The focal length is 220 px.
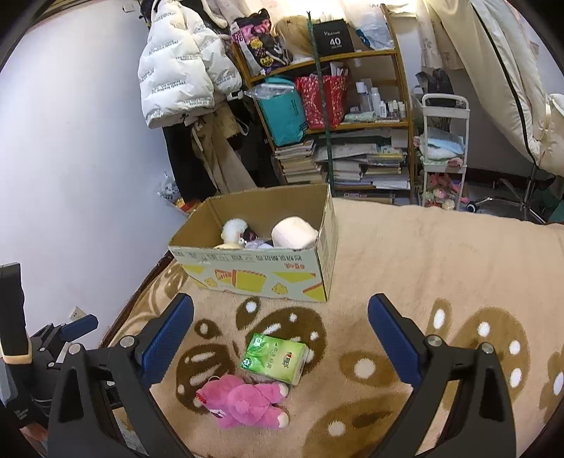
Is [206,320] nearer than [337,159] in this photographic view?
Yes

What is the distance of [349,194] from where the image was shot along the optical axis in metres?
1.090

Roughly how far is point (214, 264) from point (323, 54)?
88.5 cm

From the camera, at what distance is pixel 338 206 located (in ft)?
1.488

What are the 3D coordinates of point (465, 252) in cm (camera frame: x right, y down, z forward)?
(30.5, 3.1, 26.1)

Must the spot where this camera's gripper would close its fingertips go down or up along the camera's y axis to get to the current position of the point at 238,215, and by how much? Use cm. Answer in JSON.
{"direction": "up", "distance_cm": 7.2}

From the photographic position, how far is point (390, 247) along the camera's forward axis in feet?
1.079

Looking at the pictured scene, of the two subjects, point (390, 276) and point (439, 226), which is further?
point (439, 226)

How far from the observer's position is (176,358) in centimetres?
28.6

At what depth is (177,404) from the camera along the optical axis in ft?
0.737

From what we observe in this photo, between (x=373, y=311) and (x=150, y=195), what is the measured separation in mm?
1272

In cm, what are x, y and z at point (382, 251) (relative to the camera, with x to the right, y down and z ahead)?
(16.7, 2.8, 32.8)

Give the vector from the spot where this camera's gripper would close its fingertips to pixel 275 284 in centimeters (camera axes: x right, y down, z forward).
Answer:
(-0.9, 3.3, 16.3)

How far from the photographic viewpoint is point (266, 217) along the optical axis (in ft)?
1.318

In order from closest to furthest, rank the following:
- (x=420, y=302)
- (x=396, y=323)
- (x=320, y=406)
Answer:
(x=396, y=323), (x=320, y=406), (x=420, y=302)

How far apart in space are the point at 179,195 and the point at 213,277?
911mm

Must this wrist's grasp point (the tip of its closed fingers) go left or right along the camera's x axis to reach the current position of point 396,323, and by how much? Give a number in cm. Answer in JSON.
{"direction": "right", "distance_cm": 4.8}

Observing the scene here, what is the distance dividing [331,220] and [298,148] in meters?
0.759

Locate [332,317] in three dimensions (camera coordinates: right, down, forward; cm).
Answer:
(7.0, 11.3, 27.4)

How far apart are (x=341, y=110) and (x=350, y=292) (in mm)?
839

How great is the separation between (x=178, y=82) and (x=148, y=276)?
1044 mm

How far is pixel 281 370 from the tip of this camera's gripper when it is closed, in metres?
0.148

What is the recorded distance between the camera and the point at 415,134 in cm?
75.1

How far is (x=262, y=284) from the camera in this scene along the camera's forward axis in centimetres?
30.2

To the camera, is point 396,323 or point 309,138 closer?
point 396,323

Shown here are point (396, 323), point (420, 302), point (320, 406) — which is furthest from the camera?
point (420, 302)

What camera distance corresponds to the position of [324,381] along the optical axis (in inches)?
8.40
